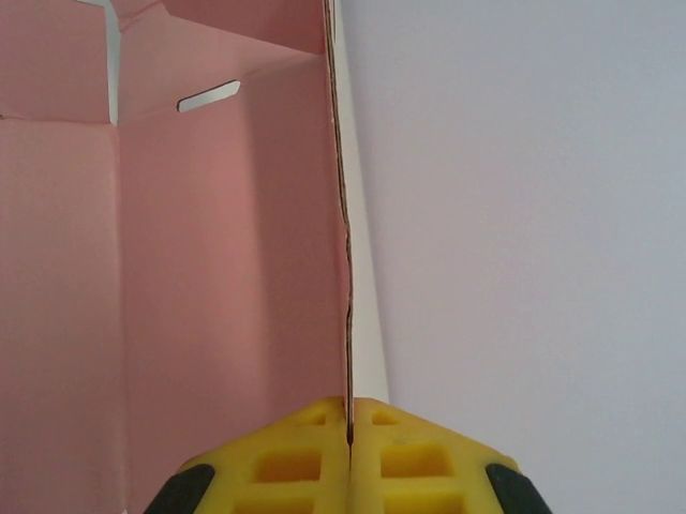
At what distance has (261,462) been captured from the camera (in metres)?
0.069

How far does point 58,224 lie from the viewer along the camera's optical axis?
128 millimetres

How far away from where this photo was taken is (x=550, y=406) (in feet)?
1.571

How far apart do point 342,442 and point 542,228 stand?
1.535ft

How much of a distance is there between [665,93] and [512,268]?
9.04 inches

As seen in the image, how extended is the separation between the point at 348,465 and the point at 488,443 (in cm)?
52.3

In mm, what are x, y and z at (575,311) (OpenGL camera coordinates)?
(256, -61, -463)

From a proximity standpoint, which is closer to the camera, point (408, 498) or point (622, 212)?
point (408, 498)

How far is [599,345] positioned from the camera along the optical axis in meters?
0.453

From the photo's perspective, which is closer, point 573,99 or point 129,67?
point 129,67

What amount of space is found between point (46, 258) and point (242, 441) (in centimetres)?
9.4

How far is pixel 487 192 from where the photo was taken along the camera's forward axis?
0.501m

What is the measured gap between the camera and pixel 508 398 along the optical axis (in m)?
0.500

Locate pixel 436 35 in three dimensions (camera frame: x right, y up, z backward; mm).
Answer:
(115, 276, -520)

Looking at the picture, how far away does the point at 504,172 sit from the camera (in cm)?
49.1

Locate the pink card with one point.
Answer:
(214,268)

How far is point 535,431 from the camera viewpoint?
48.7 centimetres

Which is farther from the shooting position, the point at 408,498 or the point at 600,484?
the point at 600,484
